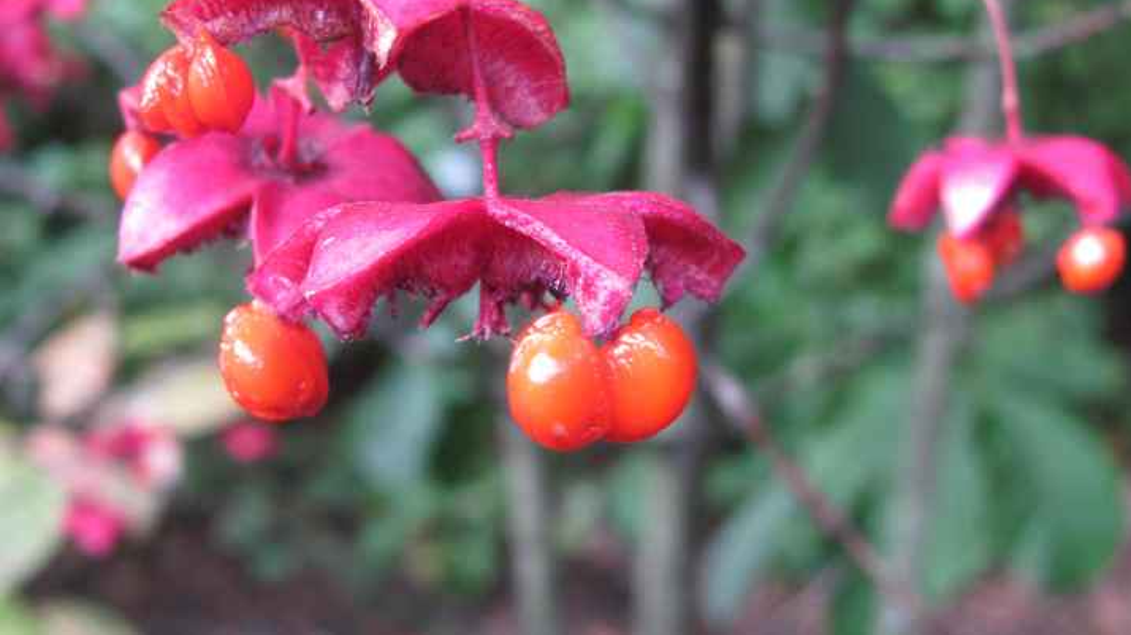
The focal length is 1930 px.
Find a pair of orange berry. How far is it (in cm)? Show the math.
Location: (1008, 243)
Edge pixels: (940, 258), (1125, 257)
Size in the image = √((1125 - 940)² + (258 - 257)²) = 185 px
Real size ≈ 1.1 cm
Depth = focal length · real size / size in the image = 1930 · 1.1 / 185 = 11.5 cm
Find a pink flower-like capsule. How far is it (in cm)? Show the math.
Location: (496, 260)
Edge pixels: (247, 279), (738, 246)
Size in the image = √((738 - 247)² + (279 - 246)²) = 492 px
Real size ≈ 2.3 cm
Depth = focal length · real size / size in the image = 1930 · 2.3 / 492 = 9.0 cm
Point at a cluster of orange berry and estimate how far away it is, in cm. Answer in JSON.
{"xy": [184, 103], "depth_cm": 9.2}
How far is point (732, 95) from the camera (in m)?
0.203
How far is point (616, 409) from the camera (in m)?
0.089
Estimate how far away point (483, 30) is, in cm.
9.1
